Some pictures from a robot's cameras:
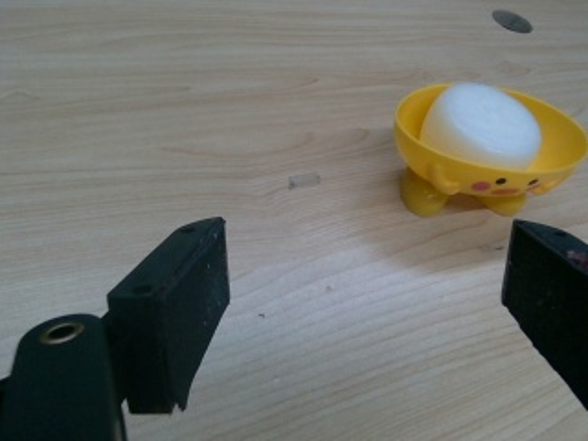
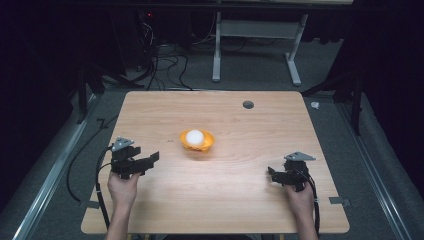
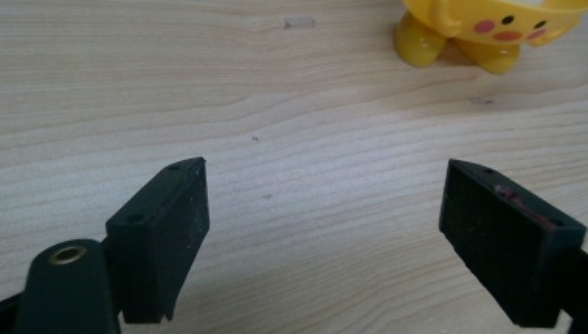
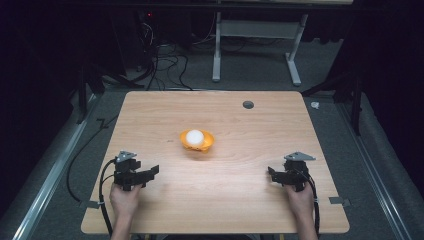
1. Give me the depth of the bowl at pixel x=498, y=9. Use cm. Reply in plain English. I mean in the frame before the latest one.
The camera sees the bowl at pixel x=498, y=9 at a depth of 16.9 cm.
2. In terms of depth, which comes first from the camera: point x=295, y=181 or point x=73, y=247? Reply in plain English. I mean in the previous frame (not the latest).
Between point x=295, y=181 and point x=73, y=247, the one that comes first in depth is point x=73, y=247.
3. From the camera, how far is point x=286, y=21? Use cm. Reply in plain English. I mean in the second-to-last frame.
The camera is separated from point x=286, y=21 by 21.0 cm.
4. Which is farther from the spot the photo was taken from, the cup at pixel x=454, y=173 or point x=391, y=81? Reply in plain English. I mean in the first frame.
Measured from the camera, the farther of the cup at pixel x=454, y=173 and point x=391, y=81 is point x=391, y=81.
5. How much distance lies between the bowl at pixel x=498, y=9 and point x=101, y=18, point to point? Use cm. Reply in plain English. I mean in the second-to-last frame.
The 3D distance between the bowl at pixel x=498, y=9 and point x=101, y=18 comes to 20.8 cm.
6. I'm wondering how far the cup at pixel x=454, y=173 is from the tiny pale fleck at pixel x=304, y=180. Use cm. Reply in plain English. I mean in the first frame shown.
distance from the tiny pale fleck at pixel x=304, y=180 to the cup at pixel x=454, y=173 is roughly 9.2 cm
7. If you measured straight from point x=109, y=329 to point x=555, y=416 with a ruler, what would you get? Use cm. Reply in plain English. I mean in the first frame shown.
As the crow flies, point x=109, y=329 to point x=555, y=416 is 21.5 cm.
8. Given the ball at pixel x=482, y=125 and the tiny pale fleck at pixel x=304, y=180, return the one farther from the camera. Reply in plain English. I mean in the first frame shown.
Between the tiny pale fleck at pixel x=304, y=180 and the ball at pixel x=482, y=125, the one that lies farther from the camera is the tiny pale fleck.
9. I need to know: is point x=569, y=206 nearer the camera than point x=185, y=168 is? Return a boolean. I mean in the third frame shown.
False
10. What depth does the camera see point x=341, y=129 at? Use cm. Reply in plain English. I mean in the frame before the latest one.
Point x=341, y=129 has a depth from the camera of 17.9 cm.
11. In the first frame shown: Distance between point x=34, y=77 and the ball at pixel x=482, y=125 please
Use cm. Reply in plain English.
The 3D distance between point x=34, y=77 and the ball at pixel x=482, y=125 comes to 28.2 cm.
